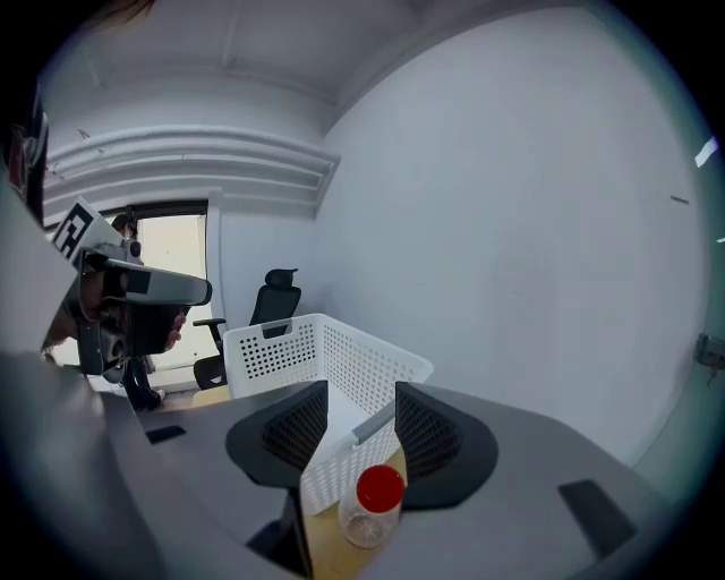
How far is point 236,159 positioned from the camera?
41.15 inches

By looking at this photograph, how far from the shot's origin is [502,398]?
0.52 meters

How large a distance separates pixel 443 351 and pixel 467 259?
42.4cm

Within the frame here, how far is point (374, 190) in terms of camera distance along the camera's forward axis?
38.45 inches

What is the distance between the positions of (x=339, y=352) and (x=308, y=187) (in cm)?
177.5

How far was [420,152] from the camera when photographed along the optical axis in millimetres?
687

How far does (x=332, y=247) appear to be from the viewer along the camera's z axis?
142.2cm

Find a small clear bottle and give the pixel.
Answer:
(372, 511)

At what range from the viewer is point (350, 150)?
1107 mm

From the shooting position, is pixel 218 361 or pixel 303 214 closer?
pixel 218 361

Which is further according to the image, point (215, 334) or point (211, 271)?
point (211, 271)

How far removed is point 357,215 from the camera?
3.704ft

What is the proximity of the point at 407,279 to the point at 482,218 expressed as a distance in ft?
1.47

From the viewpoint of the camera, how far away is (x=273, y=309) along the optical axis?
49.09 inches

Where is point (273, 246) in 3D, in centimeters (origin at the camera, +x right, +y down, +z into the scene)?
(-82.9, -48.5, 151.1)

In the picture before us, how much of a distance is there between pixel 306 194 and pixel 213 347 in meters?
1.86

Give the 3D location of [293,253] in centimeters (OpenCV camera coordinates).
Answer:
(-66.2, -43.8, 163.1)

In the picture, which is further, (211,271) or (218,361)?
(211,271)
